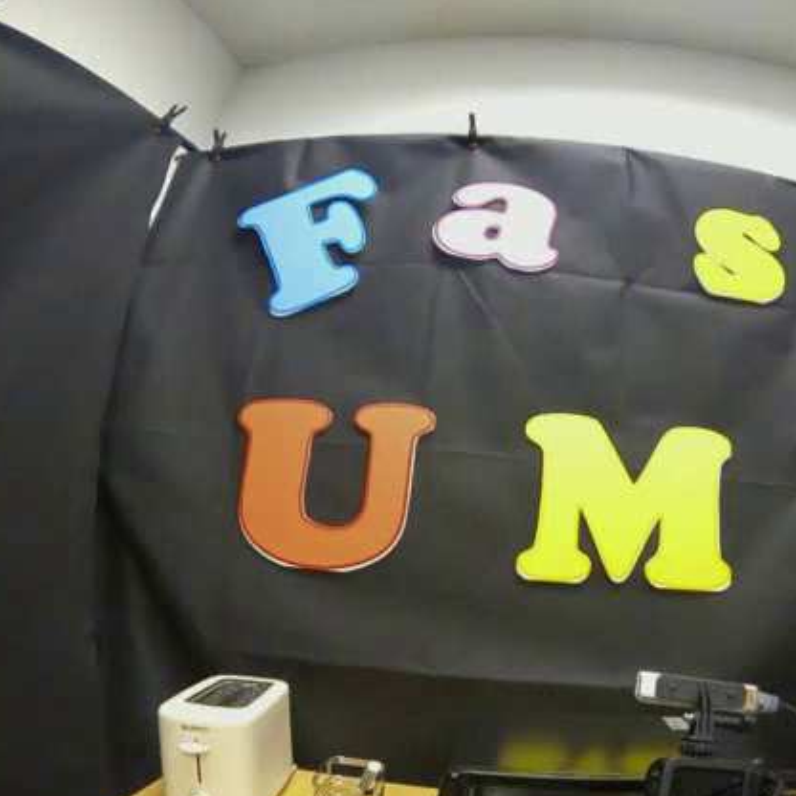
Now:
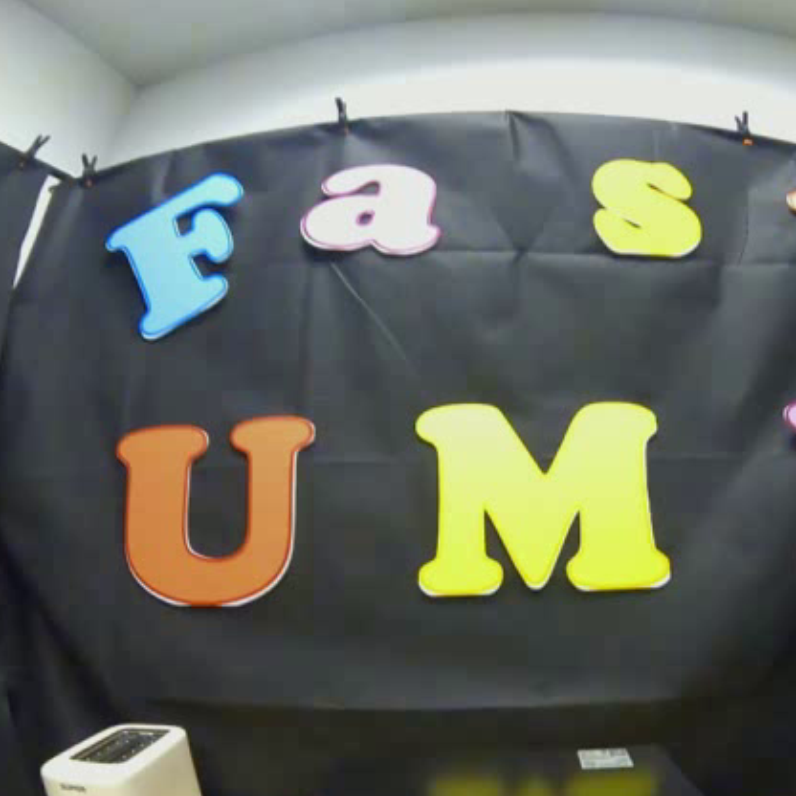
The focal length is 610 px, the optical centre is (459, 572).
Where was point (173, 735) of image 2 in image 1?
[277, 688]
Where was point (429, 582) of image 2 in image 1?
[526, 567]
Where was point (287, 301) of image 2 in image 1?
[415, 299]
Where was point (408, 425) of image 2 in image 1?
[518, 426]
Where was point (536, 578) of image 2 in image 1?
[618, 573]
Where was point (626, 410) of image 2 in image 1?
[707, 435]
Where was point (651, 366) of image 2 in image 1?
[731, 399]
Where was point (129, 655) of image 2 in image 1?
[232, 610]
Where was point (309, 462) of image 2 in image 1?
[426, 448]
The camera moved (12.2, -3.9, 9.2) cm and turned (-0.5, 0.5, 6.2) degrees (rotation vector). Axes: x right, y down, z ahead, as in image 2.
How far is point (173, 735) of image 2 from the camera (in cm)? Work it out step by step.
In image 1: (277, 688)
Lens distortion: too large to triangulate
Estimated depth ≈ 64.9 cm
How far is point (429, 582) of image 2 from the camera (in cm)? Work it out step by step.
In image 1: (526, 567)
Lens distortion: small
Without the rotation = (526, 567) rotated by (0.5, -0.5, -6.2) degrees = (519, 555)
Parallax in x = 519 − 429 = 90 px
Pixels from centre = 519 − 459 = 60 px
Depth = (focal length × move right − pixels from centre × move ahead) ÷ parallax = (610 × 12.2 − 60 × 9.2) ÷ 90 = (7442 − 552) ÷ 90 = 6890 ÷ 90 = 76.6 cm
